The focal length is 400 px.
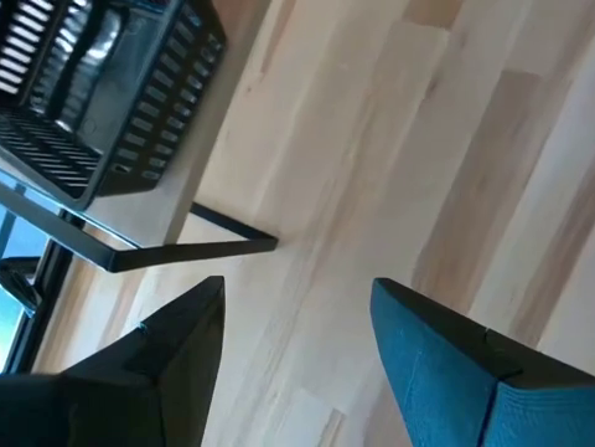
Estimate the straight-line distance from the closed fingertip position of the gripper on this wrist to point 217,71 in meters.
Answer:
0.14

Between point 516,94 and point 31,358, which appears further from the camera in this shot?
point 31,358

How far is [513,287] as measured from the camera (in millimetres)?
282

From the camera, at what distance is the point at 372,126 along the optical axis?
0.33 metres

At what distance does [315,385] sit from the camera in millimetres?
321

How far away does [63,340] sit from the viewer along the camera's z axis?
1.349 feet

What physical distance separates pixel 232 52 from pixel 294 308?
0.21 metres

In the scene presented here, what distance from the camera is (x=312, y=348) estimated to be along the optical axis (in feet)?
1.06

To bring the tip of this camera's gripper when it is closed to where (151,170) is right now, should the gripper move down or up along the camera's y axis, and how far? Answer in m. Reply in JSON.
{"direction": "up", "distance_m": 0.045}

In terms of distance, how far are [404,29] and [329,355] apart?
0.869 feet

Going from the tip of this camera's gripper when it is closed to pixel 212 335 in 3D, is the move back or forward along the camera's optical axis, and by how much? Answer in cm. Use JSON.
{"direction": "back", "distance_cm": 2.4}

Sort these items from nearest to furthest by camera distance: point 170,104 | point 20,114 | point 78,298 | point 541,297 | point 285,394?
point 170,104, point 20,114, point 541,297, point 285,394, point 78,298

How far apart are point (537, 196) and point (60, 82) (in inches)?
12.80

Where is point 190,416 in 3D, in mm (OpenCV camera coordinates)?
(-20, 35, 71)

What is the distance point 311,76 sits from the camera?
347mm

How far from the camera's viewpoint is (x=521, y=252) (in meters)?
0.28

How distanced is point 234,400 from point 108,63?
279 millimetres

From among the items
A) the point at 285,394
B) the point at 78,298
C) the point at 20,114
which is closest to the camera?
the point at 20,114

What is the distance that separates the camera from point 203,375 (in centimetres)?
8.0

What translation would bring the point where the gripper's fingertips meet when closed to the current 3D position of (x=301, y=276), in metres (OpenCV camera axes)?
(0.001, 0.024, 0.223)

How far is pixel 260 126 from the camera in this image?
1.176ft

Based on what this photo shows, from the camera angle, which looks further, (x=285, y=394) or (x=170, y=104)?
(x=285, y=394)

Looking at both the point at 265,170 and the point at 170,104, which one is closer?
the point at 170,104

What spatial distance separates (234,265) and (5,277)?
0.856 feet

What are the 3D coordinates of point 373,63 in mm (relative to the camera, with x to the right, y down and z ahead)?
(61, -129, 329)

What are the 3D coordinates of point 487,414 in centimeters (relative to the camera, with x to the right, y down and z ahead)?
(2.9, 2.9, 6.3)

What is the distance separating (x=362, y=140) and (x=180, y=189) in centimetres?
17.4
